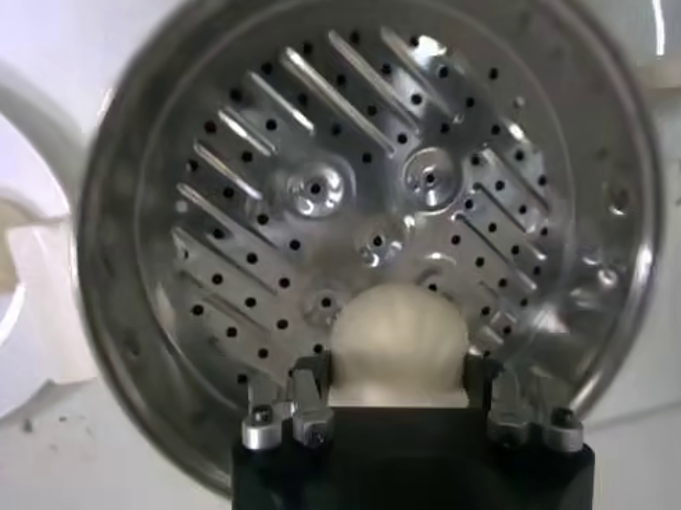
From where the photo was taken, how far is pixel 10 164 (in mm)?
365

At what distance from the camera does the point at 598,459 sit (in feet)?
1.601

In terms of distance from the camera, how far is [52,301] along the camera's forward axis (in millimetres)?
238

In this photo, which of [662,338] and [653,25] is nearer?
[653,25]

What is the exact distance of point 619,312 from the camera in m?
0.261

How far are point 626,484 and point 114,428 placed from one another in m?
0.519

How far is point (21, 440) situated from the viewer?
0.434m

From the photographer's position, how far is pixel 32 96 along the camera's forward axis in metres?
0.367

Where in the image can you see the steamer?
(205, 209)

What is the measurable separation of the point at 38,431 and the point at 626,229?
51.1 cm

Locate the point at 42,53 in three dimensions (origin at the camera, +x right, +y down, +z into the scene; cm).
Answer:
(-22.5, -15.3, 36.1)

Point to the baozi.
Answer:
(397,341)

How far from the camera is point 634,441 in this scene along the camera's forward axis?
50.4cm

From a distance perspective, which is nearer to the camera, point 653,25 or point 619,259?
point 619,259

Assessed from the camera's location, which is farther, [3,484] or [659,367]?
[659,367]

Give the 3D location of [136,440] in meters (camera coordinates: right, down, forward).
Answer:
(-0.196, 0.179, 0.452)

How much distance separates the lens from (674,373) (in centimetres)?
54.1

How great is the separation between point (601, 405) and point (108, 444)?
0.552m

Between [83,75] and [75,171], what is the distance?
0.075 metres
